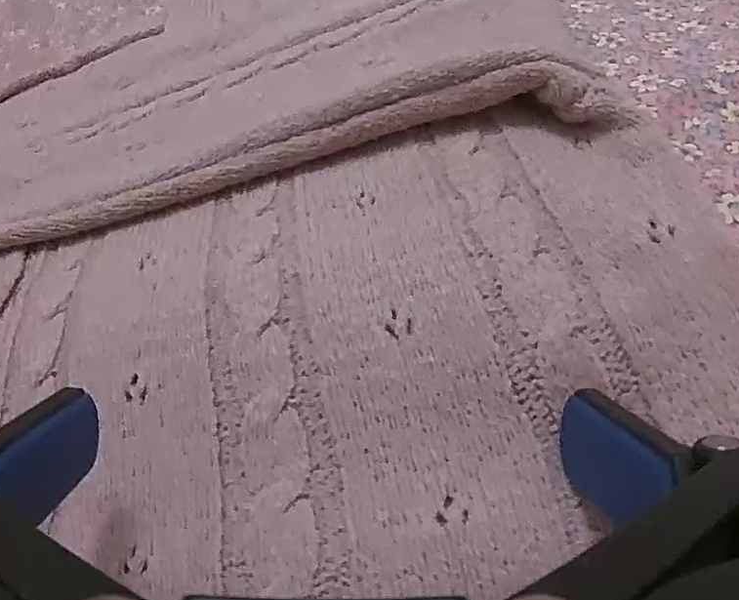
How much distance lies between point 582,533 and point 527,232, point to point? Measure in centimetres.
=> about 7.8 centimetres
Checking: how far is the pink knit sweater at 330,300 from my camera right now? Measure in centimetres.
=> about 17.9 centimetres
